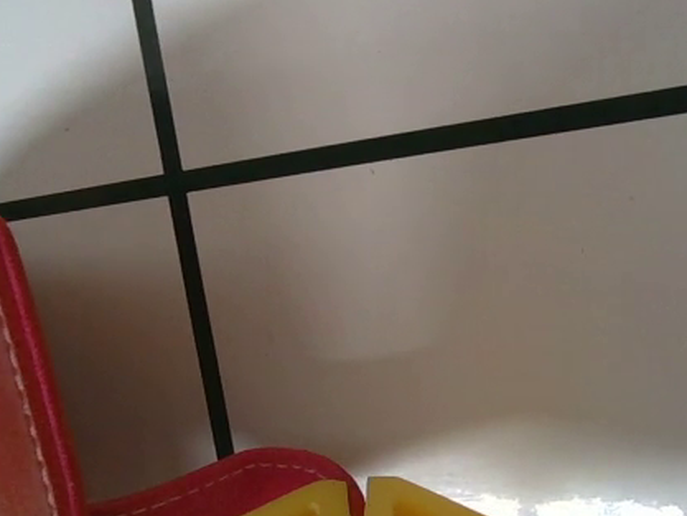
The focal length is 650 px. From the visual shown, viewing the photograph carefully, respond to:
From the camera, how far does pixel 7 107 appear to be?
0.417ft

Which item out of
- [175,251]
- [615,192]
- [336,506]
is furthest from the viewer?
[175,251]

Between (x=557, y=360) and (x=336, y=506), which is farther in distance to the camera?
(x=557, y=360)

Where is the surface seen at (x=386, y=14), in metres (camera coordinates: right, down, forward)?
(0.007, -0.039, 0.105)

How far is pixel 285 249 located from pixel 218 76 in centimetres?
3.2

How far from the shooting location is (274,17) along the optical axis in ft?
0.361

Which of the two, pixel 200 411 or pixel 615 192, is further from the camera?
pixel 200 411

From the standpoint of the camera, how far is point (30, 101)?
4.93 inches

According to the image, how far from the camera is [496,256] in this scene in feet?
0.348

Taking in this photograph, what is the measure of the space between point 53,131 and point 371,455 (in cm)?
8.6

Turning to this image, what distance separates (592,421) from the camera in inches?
4.17

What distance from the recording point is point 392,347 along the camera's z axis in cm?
11.3

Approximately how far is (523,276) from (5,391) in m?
0.081

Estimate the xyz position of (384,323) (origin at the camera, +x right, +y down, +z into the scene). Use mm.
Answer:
(7, 11, 113)

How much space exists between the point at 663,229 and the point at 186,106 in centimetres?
8.2

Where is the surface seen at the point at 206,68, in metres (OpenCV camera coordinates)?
(-0.024, -0.033, 0.115)

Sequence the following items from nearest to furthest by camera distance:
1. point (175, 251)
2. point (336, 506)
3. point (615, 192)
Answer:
point (336, 506)
point (615, 192)
point (175, 251)

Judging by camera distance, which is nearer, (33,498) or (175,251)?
(33,498)

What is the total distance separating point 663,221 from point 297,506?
68 mm

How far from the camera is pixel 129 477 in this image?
132 millimetres

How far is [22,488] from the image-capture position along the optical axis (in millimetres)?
96

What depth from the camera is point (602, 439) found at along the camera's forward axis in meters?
0.106

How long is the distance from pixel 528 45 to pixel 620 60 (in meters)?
0.014
